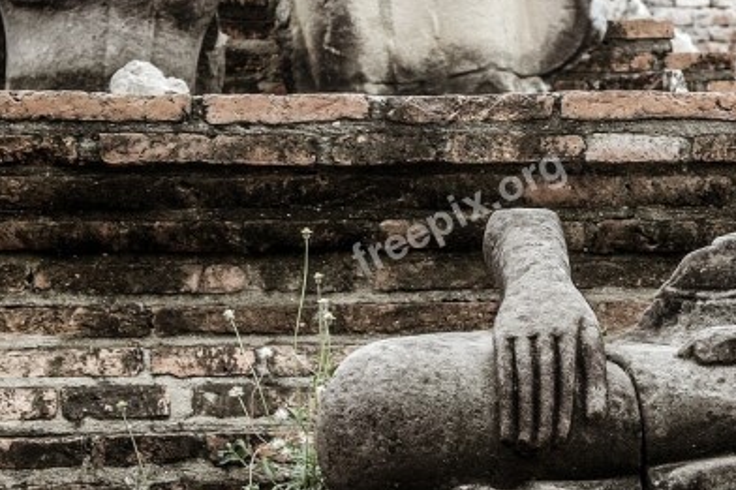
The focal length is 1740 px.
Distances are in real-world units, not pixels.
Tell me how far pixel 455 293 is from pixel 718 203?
615mm

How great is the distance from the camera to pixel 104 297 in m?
3.70

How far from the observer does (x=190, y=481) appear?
3.52m

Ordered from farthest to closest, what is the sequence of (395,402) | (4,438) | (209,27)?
(209,27) > (4,438) > (395,402)

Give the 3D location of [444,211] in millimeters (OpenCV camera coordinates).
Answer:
(164, -73, 3762)

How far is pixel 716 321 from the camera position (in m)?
3.16

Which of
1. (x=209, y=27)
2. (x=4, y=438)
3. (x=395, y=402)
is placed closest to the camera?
(x=395, y=402)

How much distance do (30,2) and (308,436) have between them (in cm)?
149

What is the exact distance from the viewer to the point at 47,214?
3.70 meters

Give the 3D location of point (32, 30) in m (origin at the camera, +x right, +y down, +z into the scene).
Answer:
(-0.82, -0.52, 4.35)

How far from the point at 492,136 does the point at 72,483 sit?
1.13m

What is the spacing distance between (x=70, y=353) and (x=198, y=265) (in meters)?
0.32

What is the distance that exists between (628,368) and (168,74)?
1.84 meters

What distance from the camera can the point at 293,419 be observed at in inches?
142

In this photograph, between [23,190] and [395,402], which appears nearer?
[395,402]

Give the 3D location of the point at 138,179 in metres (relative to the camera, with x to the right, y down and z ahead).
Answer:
(-0.48, -0.14, 3.68)

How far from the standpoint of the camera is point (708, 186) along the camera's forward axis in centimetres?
378

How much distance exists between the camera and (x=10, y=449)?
3525mm

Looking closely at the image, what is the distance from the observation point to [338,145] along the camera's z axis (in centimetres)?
370

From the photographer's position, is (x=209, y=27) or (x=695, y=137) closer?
(x=695, y=137)

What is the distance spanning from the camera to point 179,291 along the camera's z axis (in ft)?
12.2

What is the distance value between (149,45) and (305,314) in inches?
37.5
